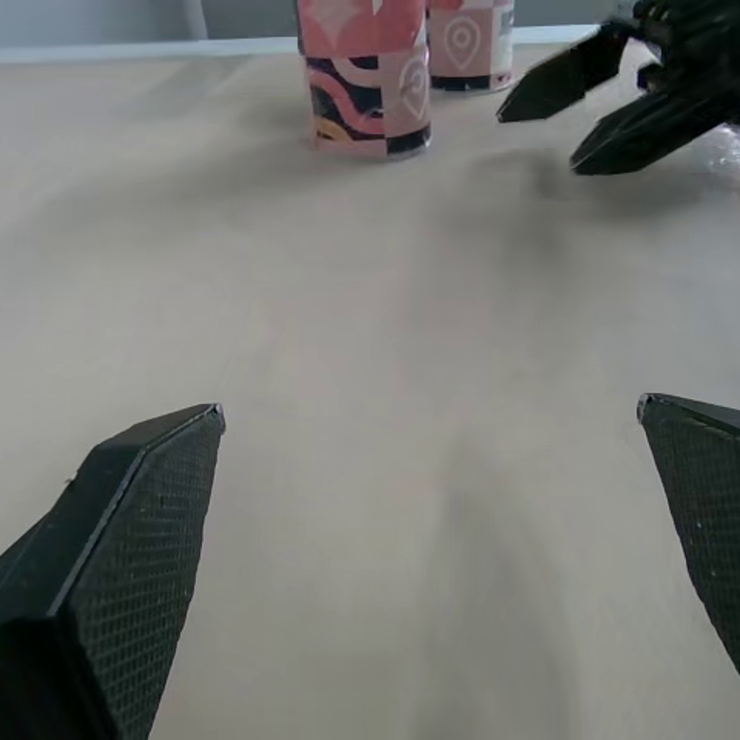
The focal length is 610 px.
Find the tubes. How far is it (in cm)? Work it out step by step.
Location: (367, 79)
Opposite edges: (308, 80), (429, 75)
Size in the image = √((429 − 308)² + (80 − 75)²) = 121 px
True size ≈ 6.5 cm
Depth = focal length × true size ÷ size in the image = 610 × 6.5 ÷ 121 = 32.8 cm
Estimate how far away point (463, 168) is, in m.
0.325
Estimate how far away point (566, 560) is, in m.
0.134
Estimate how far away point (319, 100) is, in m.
0.325
